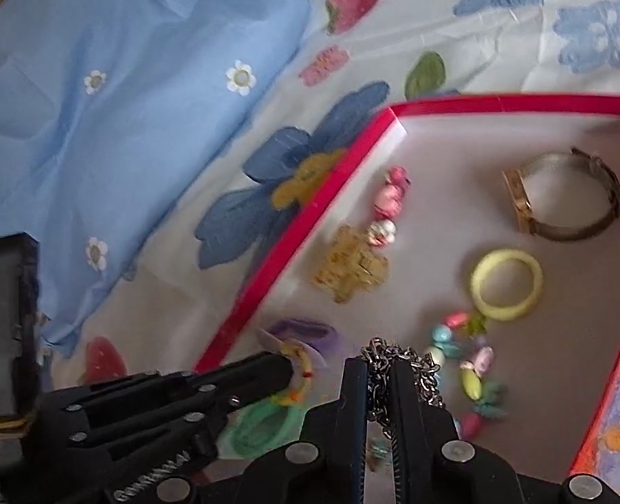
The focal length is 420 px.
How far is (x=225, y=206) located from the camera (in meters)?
0.443

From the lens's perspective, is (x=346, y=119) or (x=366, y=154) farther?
(x=346, y=119)

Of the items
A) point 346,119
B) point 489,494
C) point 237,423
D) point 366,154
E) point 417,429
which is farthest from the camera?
point 346,119

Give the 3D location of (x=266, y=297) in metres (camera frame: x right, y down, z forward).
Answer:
(-0.029, 0.030, 0.274)

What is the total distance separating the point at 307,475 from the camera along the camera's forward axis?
0.245 ft

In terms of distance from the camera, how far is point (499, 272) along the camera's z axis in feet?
0.617

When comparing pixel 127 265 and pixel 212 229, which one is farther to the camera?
pixel 127 265

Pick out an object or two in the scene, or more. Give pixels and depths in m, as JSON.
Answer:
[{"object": "red tray", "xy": [290, 244], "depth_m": 0.279}]

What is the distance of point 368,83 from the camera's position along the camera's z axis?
1.457 feet

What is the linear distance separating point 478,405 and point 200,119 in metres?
0.524

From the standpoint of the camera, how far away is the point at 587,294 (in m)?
0.149

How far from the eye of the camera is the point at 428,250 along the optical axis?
0.229m

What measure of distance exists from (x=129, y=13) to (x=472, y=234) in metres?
0.754

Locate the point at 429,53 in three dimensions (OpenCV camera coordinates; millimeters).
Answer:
(121, -214, 400)

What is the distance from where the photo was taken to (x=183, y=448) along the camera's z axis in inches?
5.26

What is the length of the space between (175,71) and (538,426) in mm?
615

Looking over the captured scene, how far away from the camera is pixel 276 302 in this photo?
0.277 metres

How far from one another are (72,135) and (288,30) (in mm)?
403
